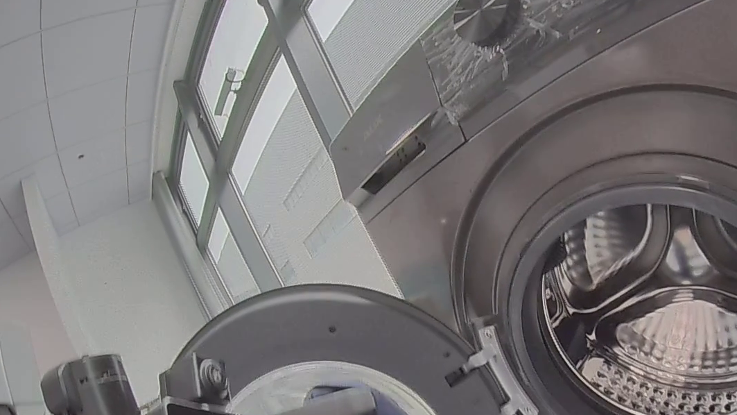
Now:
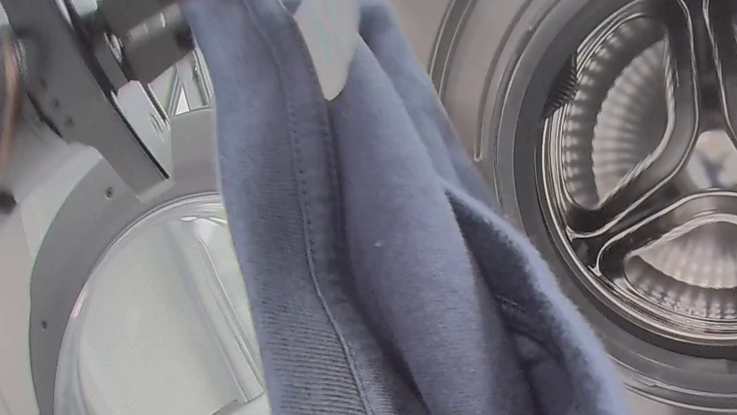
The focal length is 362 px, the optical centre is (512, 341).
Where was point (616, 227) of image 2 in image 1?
[608, 306]
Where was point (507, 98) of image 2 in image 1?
[515, 285]
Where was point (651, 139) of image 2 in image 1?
[633, 238]
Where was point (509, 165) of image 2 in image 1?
[520, 327]
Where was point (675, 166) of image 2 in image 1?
[654, 262]
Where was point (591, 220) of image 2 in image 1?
[587, 299]
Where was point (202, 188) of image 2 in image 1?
[301, 365]
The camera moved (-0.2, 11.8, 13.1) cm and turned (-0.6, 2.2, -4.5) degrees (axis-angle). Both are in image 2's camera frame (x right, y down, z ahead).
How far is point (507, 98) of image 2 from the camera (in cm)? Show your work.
Same point in image 1: (515, 285)
Lens distortion: too large to triangulate
Depth: about 23.6 cm
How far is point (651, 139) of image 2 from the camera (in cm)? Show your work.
Same point in image 1: (633, 238)
Lens distortion: too large to triangulate
Depth: about 43.6 cm
